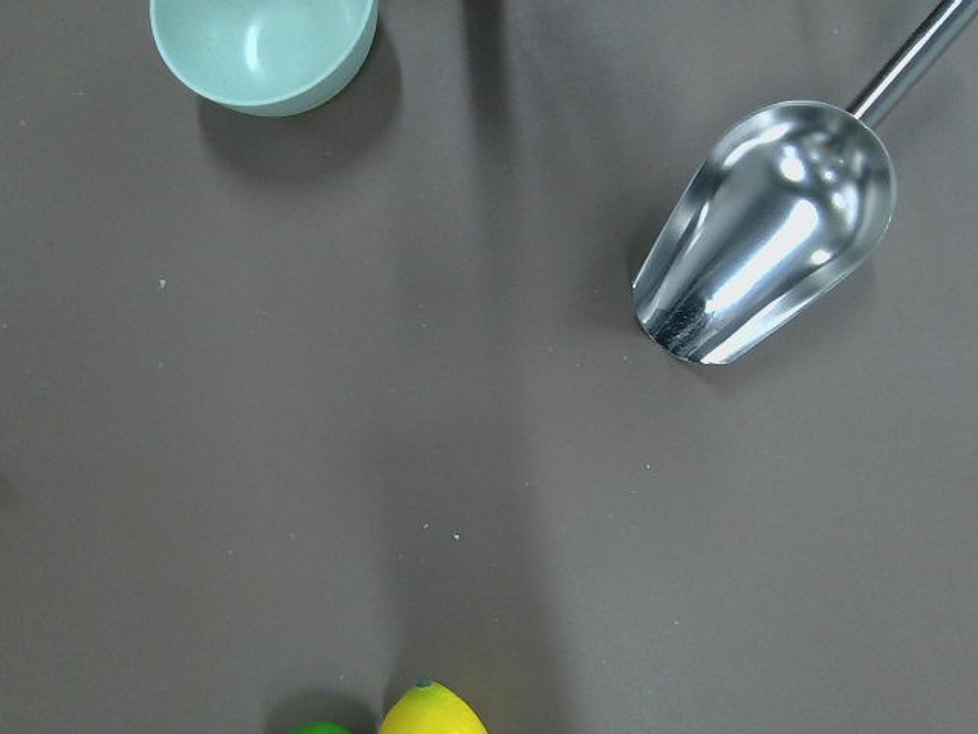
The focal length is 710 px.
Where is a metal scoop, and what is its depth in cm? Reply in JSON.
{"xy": [789, 202], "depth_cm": 38.1}
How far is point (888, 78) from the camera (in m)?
0.358
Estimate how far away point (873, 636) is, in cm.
37.8
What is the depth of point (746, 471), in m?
0.395
